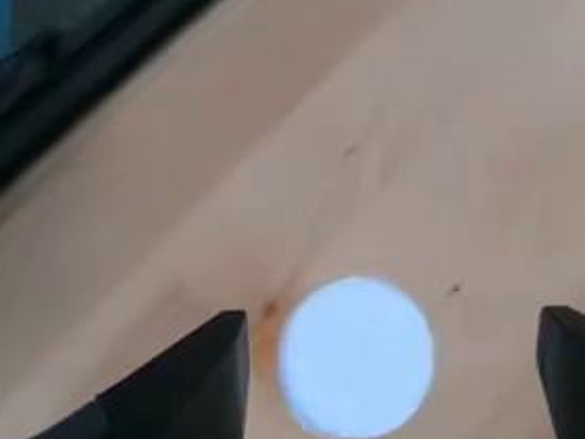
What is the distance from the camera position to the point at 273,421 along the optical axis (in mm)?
251

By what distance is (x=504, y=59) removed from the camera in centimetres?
29.1

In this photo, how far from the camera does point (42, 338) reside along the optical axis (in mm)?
242

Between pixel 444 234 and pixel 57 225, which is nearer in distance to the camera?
pixel 57 225

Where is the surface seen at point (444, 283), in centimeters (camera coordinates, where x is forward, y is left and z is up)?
(27.1, -6.2, -2.6)

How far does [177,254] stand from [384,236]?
0.263 feet

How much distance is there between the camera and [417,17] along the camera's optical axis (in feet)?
0.940

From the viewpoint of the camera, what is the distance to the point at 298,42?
27.6cm

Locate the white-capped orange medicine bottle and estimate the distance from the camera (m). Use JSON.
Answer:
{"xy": [361, 358], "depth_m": 0.190}

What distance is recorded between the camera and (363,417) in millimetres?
186

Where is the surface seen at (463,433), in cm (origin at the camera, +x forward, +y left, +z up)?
(26.3, -6.8, -8.5)

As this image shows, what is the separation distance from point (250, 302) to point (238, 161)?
5.4 centimetres

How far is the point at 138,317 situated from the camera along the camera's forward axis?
248 millimetres

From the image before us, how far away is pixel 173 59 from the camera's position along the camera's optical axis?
0.874ft

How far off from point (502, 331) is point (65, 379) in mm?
168

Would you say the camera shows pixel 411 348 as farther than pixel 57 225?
No

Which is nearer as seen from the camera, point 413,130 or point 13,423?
point 13,423

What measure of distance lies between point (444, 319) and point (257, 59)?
0.128 meters
